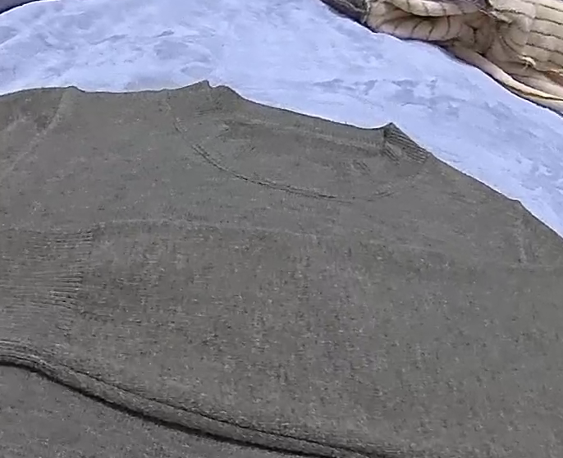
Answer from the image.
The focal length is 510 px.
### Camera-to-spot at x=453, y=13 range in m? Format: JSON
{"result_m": 0.514}

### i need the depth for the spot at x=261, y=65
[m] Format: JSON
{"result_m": 0.419}

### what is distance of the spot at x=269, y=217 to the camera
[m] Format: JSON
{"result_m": 0.285}

